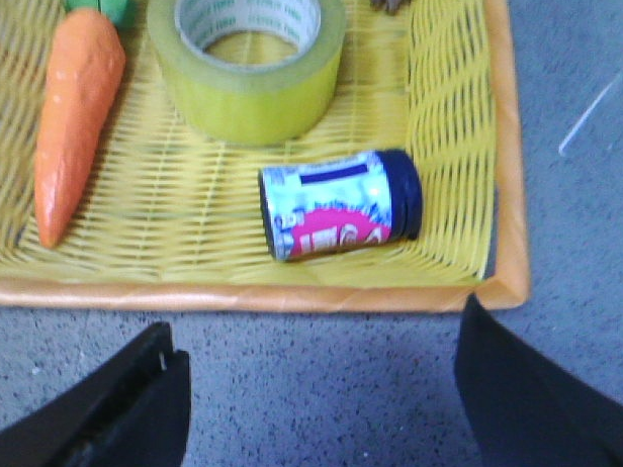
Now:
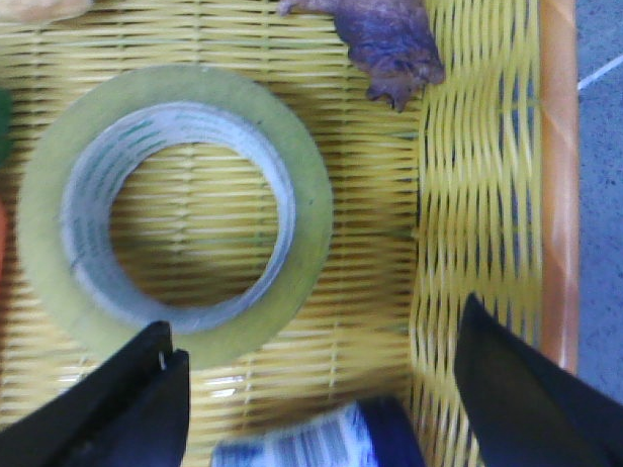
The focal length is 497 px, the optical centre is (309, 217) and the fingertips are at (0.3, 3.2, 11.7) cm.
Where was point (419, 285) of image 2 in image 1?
[412, 117]
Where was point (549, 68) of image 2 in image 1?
out of view
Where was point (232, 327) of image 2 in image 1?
[279, 72]
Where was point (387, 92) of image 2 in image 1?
out of view
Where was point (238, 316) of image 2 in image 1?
[283, 67]
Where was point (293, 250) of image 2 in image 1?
[320, 36]
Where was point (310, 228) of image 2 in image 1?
[331, 26]
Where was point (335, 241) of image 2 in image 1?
[350, 88]
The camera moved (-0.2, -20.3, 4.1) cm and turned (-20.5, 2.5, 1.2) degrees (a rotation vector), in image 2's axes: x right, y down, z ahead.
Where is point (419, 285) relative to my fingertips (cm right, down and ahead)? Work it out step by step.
In image 1: (412, 117)
Lens distortion: small
Corrected for the turn = (412, 117) rotated by (20.5, -2.5, -1.2) degrees = (399, -93)
Parallax in y = -93 - 285 = -378 px
Pixels from centre = -93 - 217 = -310 px
Depth = (focal length × move down - pixels from centre × move ahead) / parallax = (497 × (-20.3) - (-310) × 4.1) / (-378) = (-10089.1 - (-1271)) / (-378) = -8818.1 / (-378) = 23.3 cm
Right of the camera = (x - centre x) × depth / focal length = (419 - 309) × 23.3 / 497 = 5.2 cm
Down from the camera = (y - centre y) × depth / focal length = (285 - 217) × 23.3 / 497 = 3.2 cm
Offset = (right, down, depth) - fingertips = (5.2, 3.2, 23.3) - (0.3, 3.2, 11.7) = (4.9, 0.0, 11.6) cm
Would the fingertips close on that exact spot? no
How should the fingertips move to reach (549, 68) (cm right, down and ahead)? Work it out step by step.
In image 1: out of view, so can't triangulate
Depth by eye ≈ 18.3 cm
Right of the camera ≈ 8.7 cm
Down from the camera ≈ -5.4 cm
Offset = (right, down, depth) - fingertips = (8.7, -5.4, 18.3) - (0.3, 3.2, 11.7) = (8.4, -8.6, 6.6) cm
Would the fingertips close on that exact spot? no
